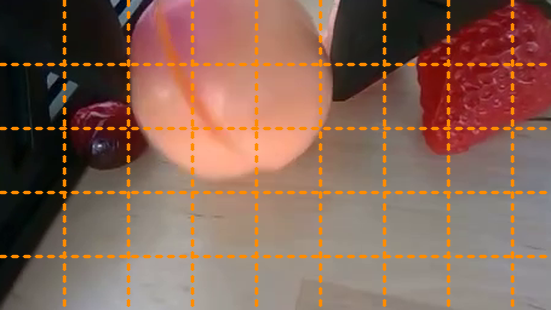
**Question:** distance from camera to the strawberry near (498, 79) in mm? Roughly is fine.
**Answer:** Maybe 87mm.

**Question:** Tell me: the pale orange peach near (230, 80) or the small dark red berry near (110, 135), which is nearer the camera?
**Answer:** That's the pale orange peach.

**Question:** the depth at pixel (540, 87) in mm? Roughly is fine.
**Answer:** Roughly 86mm from the viewpoint.

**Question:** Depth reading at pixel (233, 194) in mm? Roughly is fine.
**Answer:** Depth: 110mm.

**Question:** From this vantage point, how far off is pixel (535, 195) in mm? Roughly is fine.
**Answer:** I'd say 90mm.

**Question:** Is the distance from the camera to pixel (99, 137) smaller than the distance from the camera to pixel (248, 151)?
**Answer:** Nope

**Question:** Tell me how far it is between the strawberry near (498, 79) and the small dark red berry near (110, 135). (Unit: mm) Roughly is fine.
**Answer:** ~103mm

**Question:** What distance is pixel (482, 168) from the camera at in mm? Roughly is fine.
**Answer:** The camera is 97mm from pixel (482, 168).

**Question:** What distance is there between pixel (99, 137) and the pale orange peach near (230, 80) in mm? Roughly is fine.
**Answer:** roughly 51mm

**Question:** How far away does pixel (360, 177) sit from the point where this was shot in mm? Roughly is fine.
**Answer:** Depth: 104mm.

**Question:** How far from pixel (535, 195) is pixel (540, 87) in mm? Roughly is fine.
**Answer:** About 24mm, straight-line.

